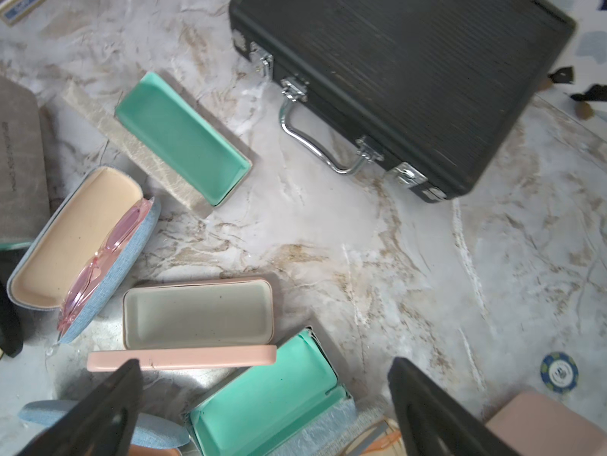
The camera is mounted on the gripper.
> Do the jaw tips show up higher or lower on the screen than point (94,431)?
higher
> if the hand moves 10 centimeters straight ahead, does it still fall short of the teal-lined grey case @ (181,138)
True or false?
true
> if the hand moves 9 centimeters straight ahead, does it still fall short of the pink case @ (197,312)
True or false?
true
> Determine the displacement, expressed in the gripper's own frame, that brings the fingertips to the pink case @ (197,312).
left 8.4 centimeters, down 12.5 centimeters, forward 15.9 centimeters
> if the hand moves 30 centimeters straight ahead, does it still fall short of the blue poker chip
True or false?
false
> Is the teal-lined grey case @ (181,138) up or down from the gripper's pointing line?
up
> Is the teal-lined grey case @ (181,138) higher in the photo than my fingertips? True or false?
true
